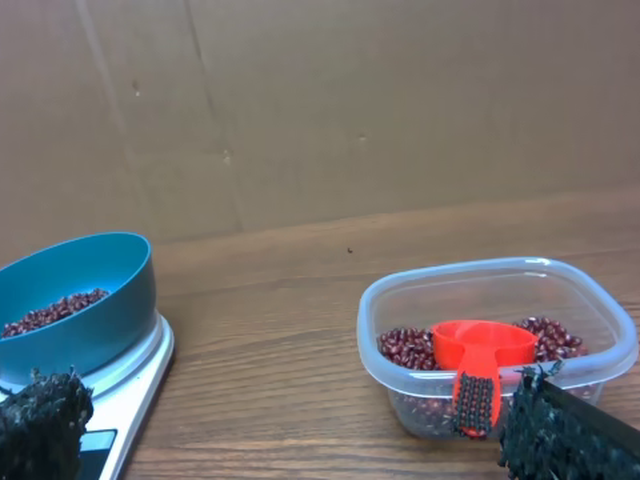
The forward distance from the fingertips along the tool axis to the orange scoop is 132 millimeters.
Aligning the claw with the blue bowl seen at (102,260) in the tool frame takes 210 millimeters left and 134 millimeters down.
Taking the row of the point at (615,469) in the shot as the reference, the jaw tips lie above it.
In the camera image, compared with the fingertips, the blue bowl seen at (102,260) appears higher.
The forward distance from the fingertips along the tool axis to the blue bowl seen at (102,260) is 320 millimeters.
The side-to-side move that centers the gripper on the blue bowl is 210 millimeters left.
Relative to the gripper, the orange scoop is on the right.
